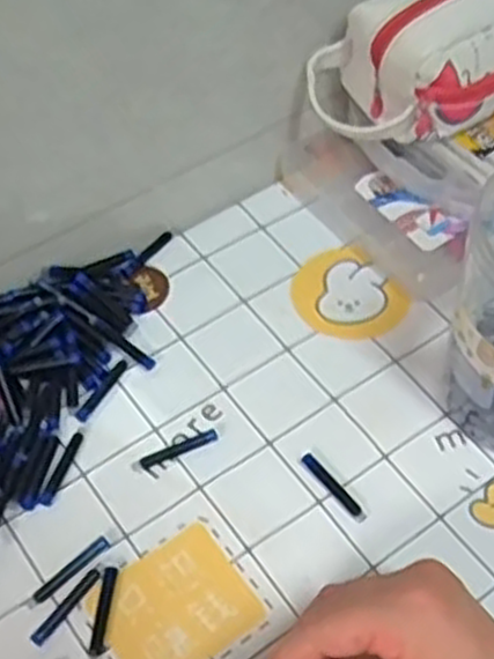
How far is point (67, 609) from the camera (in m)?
0.467
